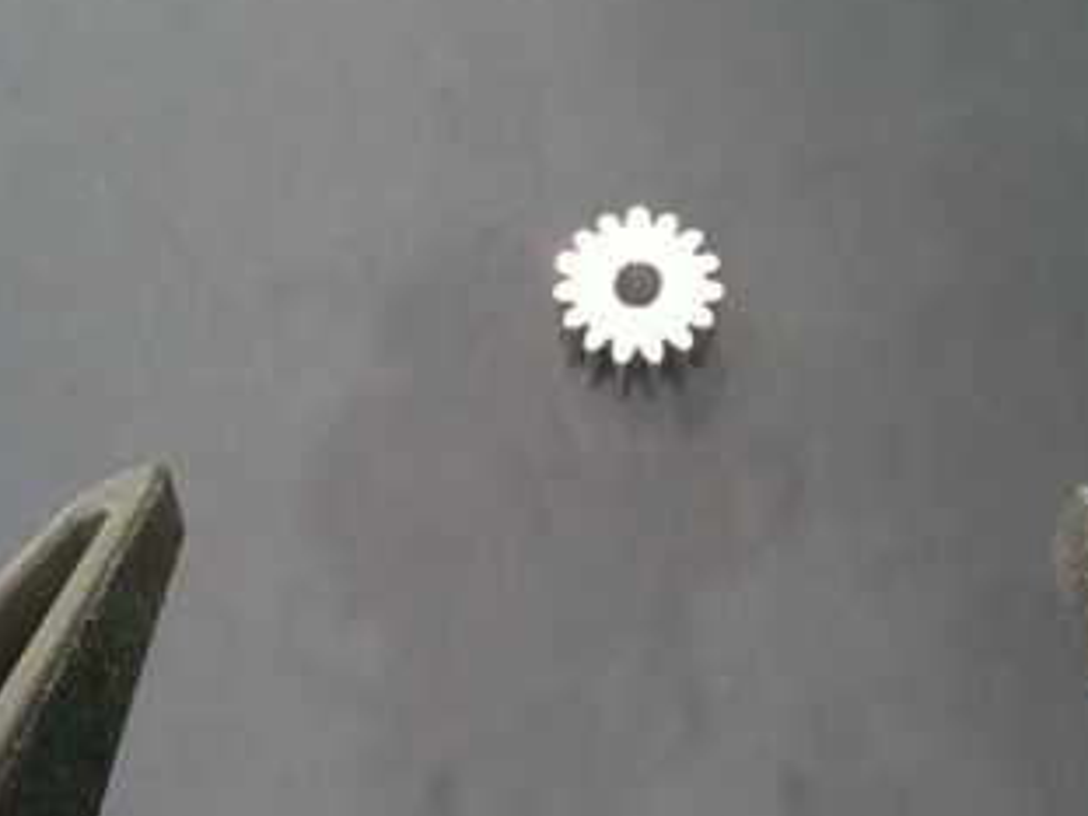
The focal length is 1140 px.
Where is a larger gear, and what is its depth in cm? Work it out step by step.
Location: (638, 288)
Edge pixels: (567, 310), (717, 264)
Size in pixels = sqrt((717 - 567)**2 + (310 - 264)**2) = 157 px
Real size ~ 4.8 cm
Depth = focal length * real size / size in pixels = 1140 * 4.8 / 157 = 34.9 cm
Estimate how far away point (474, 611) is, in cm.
36.3
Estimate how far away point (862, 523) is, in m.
0.36
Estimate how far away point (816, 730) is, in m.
0.35
